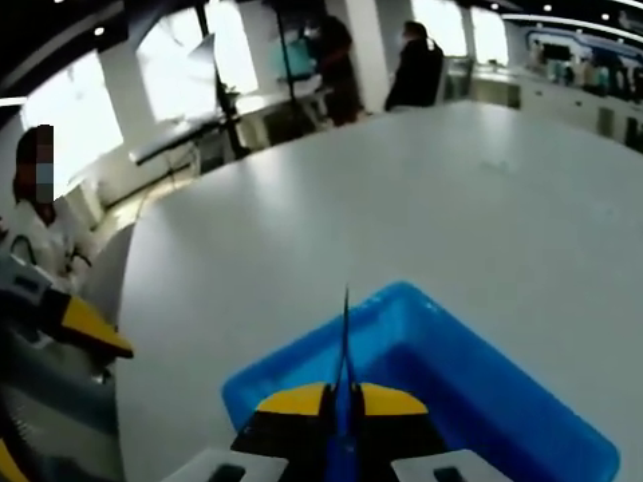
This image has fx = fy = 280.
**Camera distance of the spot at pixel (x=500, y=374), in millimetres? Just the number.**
106

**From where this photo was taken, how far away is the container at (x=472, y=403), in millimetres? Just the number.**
128

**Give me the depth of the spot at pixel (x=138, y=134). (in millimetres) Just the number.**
3180

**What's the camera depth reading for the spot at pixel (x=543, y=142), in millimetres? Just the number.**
473

